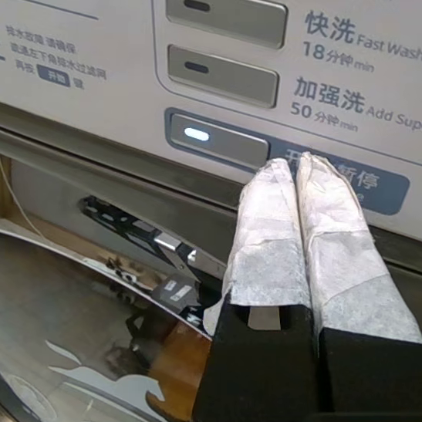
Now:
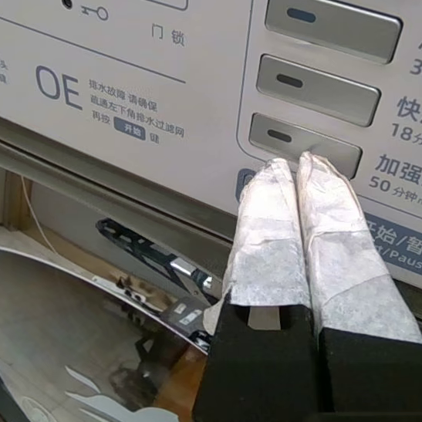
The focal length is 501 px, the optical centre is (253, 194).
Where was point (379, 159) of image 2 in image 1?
[296, 83]
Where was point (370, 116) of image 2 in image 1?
[281, 37]
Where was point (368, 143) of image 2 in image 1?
[283, 67]
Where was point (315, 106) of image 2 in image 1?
[226, 30]
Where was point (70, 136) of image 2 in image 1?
out of view
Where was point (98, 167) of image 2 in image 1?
[33, 121]
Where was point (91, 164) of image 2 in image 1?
[26, 120]
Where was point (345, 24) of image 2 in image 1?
out of view
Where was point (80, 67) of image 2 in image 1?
out of view
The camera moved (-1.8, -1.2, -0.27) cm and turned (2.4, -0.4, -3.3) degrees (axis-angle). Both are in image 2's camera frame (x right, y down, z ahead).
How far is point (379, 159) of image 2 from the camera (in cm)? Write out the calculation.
Match in image 1: (296, 83)
Lens distortion: small
With the camera's turn undone = (296, 83) rotated by (-2.4, 0.4, 3.3) degrees = (305, 107)
Disparity in x = 305 - 379 = -74 px
Pixels from centre = 305 - 253 = 52 px
Depth = (focal length × move right - pixels from centre × move ahead) / disparity = (501 × (-1.8) - 52 × (-0.27)) / (-74) = (-901.8 - (-14.04)) / (-74) = -887.76 / (-74) = 12.0 cm
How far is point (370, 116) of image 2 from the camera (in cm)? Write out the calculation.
Match in image 1: (281, 37)
Lens distortion: small
With the camera's turn undone = (281, 37) rotated by (-2.4, 0.4, 3.3) degrees = (292, 62)
Disparity in x = 292 - 370 = -78 px
Pixels from centre = 292 - 253 = 39 px
Depth = (focal length × move right - pixels from centre × move ahead) / disparity = (501 × (-1.8) - 39 × (-0.27)) / (-78) = (-901.8 - (-10.53)) / (-78) = -891.27 / (-78) = 11.4 cm
